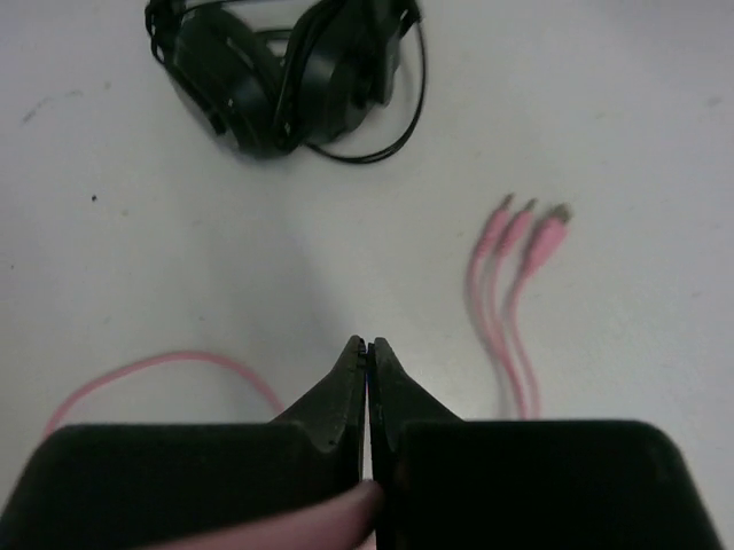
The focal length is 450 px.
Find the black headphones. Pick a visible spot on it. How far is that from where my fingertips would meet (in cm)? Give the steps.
Where the fingertips would meet: at (366, 349), depth: about 14.9 cm
Black headphones: at (310, 96), depth: about 23.6 cm
Forward = object depth - fingertip depth = 23.6 - 14.9 = 8.7 cm
Right of the fingertips: about -3.1 cm
Down from the fingertips: about -11.9 cm
Distance = sqrt(forward^2 + right^2 + down^2) = sqrt(8.7^2 + (-3.1)^2 + (-11.9)^2) = 15.1 cm
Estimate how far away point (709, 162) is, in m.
0.300
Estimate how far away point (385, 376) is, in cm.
10.5
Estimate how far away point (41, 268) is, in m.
0.275
